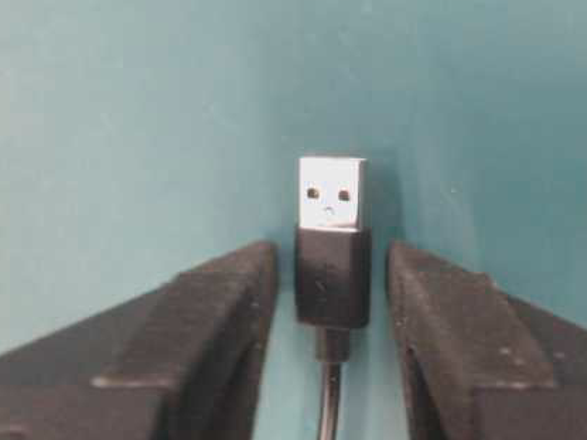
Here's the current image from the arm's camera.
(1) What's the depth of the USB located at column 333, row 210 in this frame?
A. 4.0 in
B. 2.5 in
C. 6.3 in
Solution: C. 6.3 in
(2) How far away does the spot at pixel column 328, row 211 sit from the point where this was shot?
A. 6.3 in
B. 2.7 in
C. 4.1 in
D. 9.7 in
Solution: A. 6.3 in
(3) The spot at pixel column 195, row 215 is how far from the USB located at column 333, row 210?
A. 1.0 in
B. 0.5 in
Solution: A. 1.0 in
